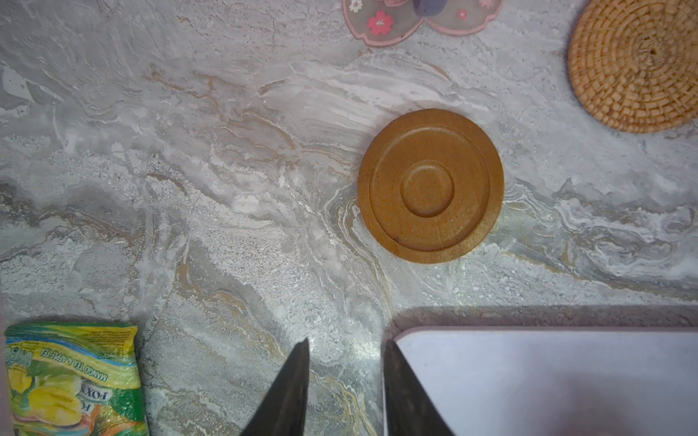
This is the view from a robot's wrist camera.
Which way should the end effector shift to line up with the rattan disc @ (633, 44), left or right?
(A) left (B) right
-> B
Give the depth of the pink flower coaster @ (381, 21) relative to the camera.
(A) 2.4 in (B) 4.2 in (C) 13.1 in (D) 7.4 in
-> D
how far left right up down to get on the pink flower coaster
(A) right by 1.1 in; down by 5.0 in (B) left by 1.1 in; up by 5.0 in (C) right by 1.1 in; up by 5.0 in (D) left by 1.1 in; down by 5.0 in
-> C
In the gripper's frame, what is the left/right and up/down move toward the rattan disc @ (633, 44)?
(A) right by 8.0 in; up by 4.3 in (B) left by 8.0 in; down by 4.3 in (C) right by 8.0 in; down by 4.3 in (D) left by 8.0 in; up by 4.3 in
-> A
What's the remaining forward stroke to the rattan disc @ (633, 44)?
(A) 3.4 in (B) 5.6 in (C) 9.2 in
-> B
